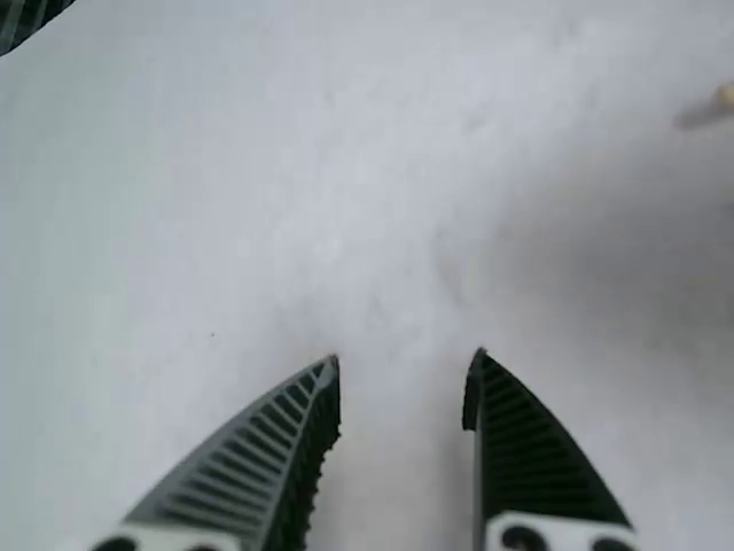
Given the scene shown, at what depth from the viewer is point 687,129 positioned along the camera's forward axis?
0.465 ft

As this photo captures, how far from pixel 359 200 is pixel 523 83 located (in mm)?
67

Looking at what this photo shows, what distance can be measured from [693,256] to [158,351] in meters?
0.19

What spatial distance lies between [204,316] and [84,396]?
66 mm

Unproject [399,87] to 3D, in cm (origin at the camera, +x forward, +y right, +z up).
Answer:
(19.5, 1.3, 7.1)

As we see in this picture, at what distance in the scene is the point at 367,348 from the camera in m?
0.17

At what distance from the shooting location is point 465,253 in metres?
0.16

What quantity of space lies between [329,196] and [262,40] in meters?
0.11

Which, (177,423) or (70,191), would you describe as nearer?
(177,423)

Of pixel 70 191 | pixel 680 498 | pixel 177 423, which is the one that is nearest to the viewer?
pixel 680 498

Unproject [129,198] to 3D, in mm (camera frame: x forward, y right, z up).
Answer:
(256, -117, 39)

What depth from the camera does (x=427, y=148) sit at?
0.18 meters

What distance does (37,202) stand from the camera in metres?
0.30

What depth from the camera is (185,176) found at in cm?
24.5

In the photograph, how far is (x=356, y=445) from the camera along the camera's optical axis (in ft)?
0.51

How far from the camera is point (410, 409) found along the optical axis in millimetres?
152

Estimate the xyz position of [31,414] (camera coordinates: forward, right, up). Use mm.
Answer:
(233, -150, -62)

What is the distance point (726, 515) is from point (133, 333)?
212 mm

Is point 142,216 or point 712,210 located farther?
point 142,216

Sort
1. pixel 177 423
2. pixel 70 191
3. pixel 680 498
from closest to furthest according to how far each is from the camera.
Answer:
pixel 680 498 → pixel 177 423 → pixel 70 191

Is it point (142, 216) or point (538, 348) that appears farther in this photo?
point (142, 216)

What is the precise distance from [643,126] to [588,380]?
74 millimetres

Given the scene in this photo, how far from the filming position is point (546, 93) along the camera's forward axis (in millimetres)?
165
